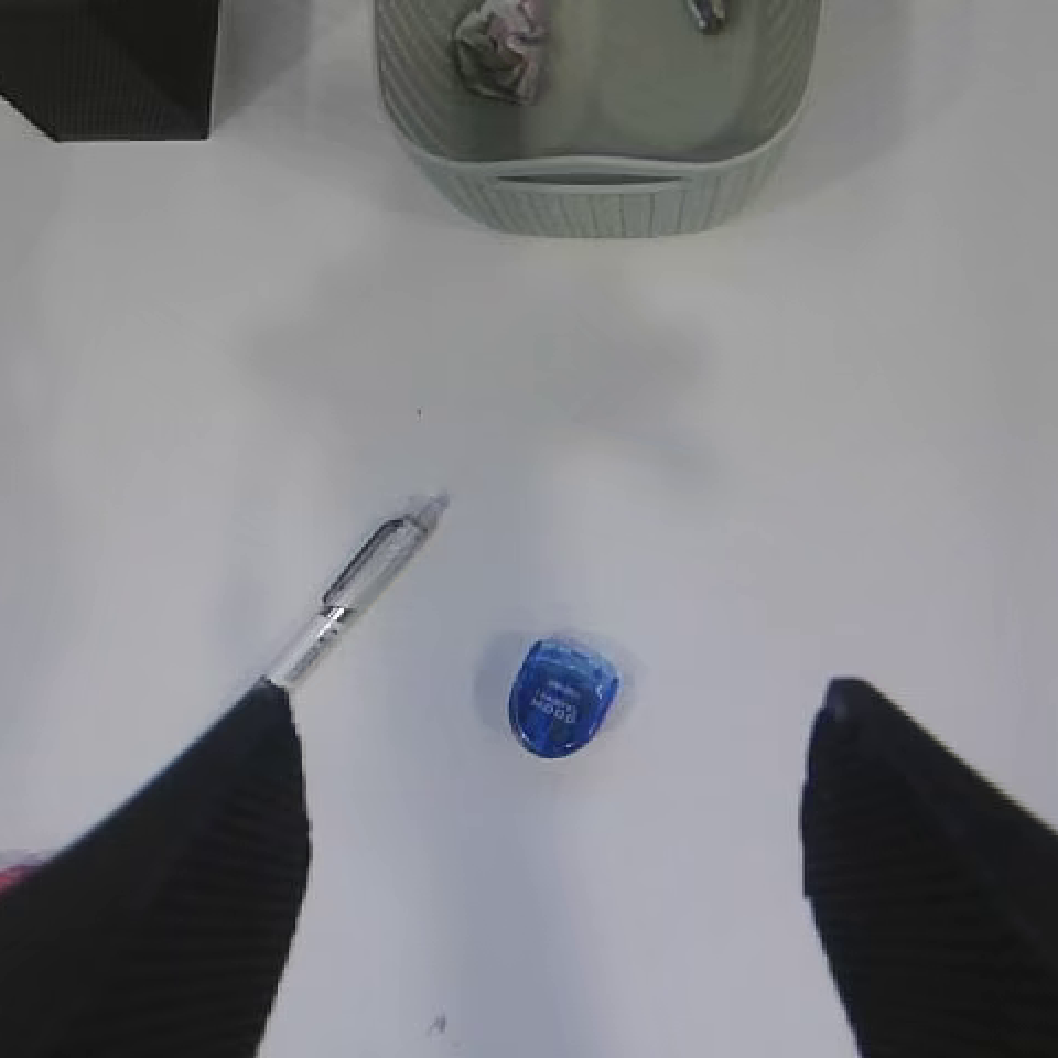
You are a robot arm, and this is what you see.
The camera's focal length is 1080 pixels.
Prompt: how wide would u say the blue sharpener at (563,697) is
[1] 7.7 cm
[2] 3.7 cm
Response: [2] 3.7 cm

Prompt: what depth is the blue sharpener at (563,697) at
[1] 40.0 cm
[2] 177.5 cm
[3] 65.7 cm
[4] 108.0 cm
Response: [1] 40.0 cm

